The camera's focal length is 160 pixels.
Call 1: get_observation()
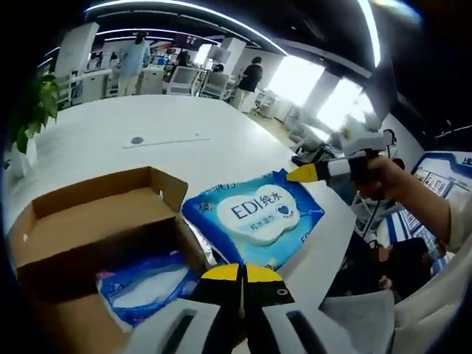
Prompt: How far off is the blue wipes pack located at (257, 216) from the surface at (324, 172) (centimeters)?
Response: around 12 centimeters

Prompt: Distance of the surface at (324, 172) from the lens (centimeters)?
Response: around 20 centimeters

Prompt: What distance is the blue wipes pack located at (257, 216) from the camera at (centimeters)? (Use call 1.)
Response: around 16 centimeters

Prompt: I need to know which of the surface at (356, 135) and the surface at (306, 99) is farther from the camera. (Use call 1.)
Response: the surface at (306, 99)

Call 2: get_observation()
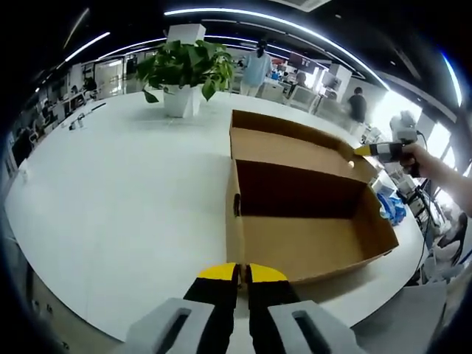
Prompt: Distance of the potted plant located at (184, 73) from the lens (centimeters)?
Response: around 33 centimeters

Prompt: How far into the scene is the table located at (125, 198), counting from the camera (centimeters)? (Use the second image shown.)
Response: around 22 centimeters

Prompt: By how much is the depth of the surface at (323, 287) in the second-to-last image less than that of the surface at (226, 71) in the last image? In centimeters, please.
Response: 14 centimeters

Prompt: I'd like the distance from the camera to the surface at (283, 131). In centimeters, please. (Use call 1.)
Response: around 368 centimeters

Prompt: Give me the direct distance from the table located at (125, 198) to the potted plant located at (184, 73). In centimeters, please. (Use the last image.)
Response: around 37 centimeters

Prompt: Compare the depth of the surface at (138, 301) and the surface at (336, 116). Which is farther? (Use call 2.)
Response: the surface at (336, 116)

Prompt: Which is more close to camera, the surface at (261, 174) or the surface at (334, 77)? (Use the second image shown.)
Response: the surface at (261, 174)

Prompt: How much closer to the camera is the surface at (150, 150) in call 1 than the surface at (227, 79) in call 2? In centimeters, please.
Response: 9 centimeters

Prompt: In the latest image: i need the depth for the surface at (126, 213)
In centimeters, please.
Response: around 21 centimeters

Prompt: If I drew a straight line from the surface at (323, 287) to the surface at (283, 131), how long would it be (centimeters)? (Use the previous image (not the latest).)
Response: around 394 centimeters

